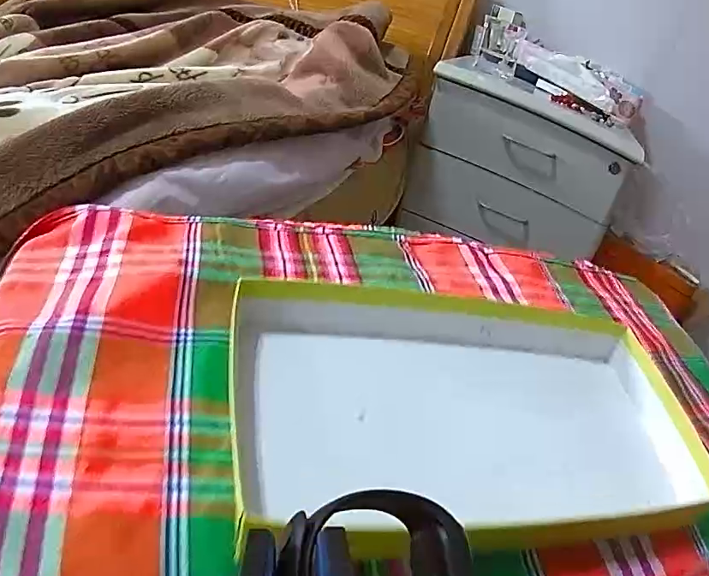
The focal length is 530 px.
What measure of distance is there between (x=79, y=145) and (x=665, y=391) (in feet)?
1.749

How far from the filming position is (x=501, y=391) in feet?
0.996

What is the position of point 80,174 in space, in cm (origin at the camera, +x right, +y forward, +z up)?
(-25.1, 44.3, 11.9)

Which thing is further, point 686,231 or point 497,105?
point 686,231

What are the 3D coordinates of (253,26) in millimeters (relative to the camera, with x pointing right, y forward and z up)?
(-190, 998, 561)

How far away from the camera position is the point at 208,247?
0.344 meters

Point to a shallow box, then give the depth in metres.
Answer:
(658, 379), 0.315 metres

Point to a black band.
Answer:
(386, 506)

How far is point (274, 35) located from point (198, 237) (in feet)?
2.683

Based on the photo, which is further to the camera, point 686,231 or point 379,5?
point 686,231

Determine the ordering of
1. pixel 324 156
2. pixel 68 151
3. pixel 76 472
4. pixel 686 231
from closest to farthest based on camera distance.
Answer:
1. pixel 76 472
2. pixel 68 151
3. pixel 324 156
4. pixel 686 231

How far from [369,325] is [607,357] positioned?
189 mm

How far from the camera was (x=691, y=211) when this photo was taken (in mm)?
1203

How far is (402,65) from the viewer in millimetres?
951

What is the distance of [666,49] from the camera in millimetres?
1086

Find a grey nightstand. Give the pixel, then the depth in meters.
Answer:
[531, 163], 0.912 meters

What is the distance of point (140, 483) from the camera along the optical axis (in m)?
0.197

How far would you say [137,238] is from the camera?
13.33 inches

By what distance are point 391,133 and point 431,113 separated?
0.277ft

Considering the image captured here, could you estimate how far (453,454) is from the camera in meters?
0.253
